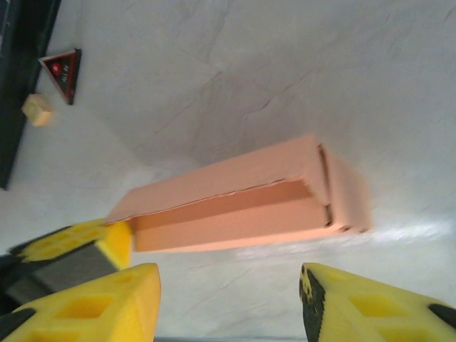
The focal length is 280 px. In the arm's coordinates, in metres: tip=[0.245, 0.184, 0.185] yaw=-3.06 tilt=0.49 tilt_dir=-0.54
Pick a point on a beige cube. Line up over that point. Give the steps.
Beige cube: at (38, 108)
Where the gripper would land: (272, 221)
Gap right in the picture ≈ -0.338 m
Gap up in the picture ≈ 0.073 m
Picture right, in the arm's axes = (cos(yaw), sin(yaw)) = (cos(-3.06), sin(-3.06)) = (-0.997, -0.082)
Picture up, in the arm's axes = (-sin(yaw), cos(yaw)) = (0.082, -0.997)
Move = gap right × picture right + gap up × picture up = -0.338 × (-0.997, -0.082) + 0.073 × (0.082, -0.997) = (0.343, -0.045) m
Goal = tip + move = (0.245, 0.184) + (0.343, -0.045) = (0.588, 0.139) m
Distance to move = √(0.343² + (-0.045)²) = 0.346 m
Lined up before the move (within 0.02 m)? 0.346 ≥ 0.02, so no
